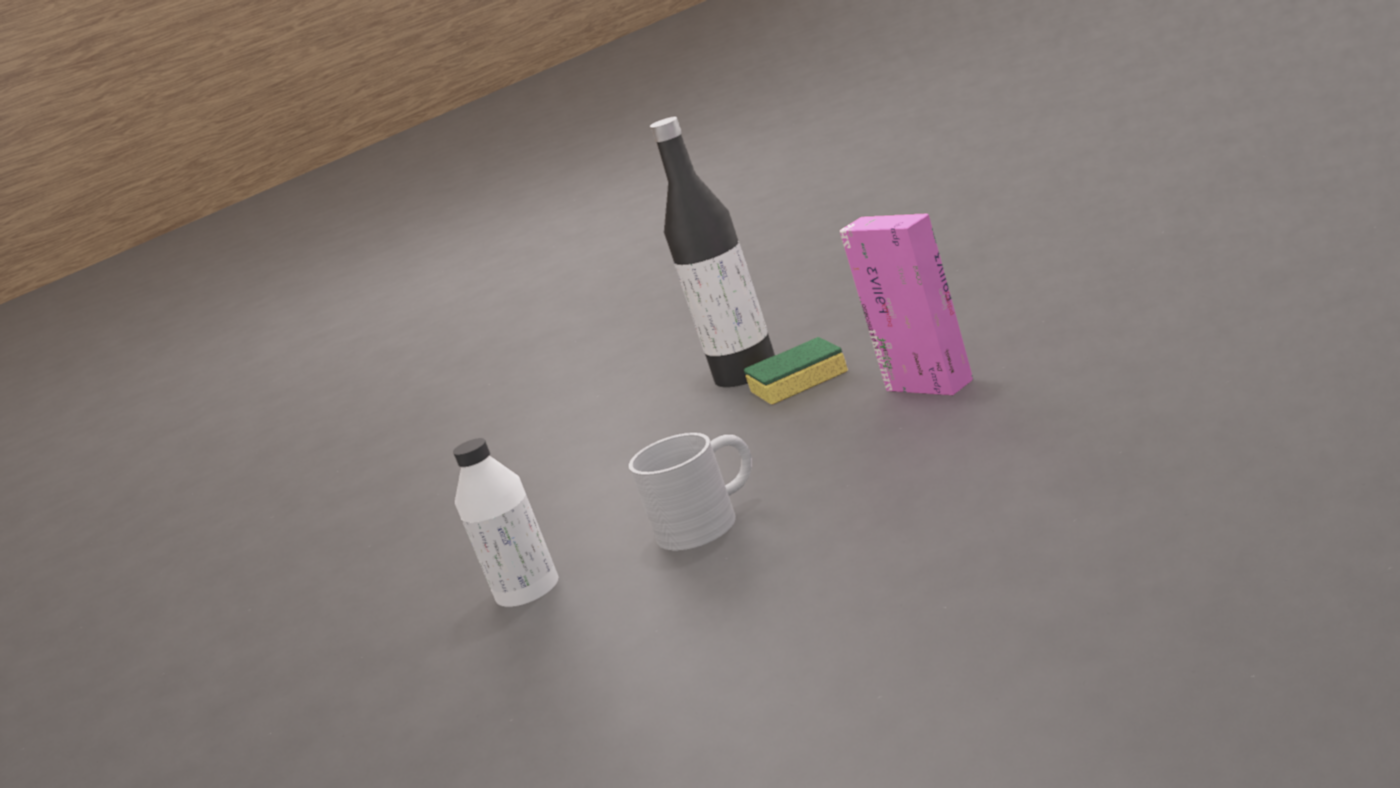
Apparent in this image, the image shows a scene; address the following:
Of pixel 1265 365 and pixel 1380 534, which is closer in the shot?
pixel 1380 534

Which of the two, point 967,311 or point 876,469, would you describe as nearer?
point 876,469

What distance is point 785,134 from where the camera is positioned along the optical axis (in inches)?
111.89

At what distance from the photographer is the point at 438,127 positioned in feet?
15.39

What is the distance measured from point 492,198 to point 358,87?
1.81m

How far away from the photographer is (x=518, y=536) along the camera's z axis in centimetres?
128.2

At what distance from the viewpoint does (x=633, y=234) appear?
97.32 inches

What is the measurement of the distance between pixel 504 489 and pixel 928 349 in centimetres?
43.8

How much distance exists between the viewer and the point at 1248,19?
2.50 metres

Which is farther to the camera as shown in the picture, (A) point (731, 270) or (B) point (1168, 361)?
(A) point (731, 270)

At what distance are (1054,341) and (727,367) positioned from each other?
36.5cm

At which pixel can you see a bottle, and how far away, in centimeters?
[502, 527], 127.4 centimeters

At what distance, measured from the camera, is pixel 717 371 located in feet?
5.39

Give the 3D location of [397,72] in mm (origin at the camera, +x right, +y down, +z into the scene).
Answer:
(-1014, -1077, 4882)

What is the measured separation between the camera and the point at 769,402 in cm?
155.1

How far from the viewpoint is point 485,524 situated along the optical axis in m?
1.27

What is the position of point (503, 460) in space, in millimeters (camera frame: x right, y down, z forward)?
(-223, 76, 1655)

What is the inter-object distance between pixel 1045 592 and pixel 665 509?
0.37 m
